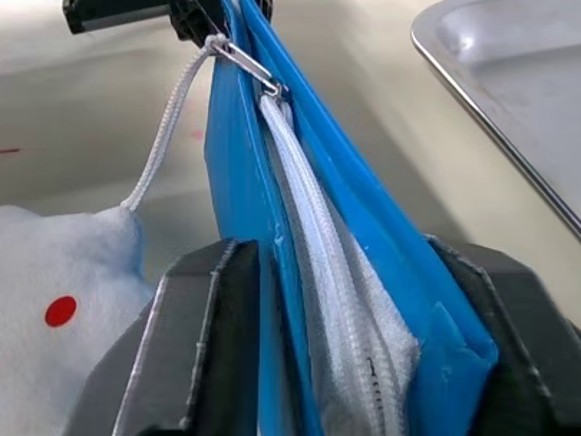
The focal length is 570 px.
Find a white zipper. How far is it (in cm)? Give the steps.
Location: (316, 271)
Endpoints: (308, 331), (402, 317)
Size in pixels = √((402 − 308)² + (331 − 317)²) = 95 px
Real size ≈ 1.3 cm
Distance from the camera = focal length × real size ÷ size in pixels = 570 × 1.3 ÷ 95 = 7.8 cm
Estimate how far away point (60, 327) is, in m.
0.129
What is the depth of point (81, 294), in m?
0.134
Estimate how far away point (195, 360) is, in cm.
6.1
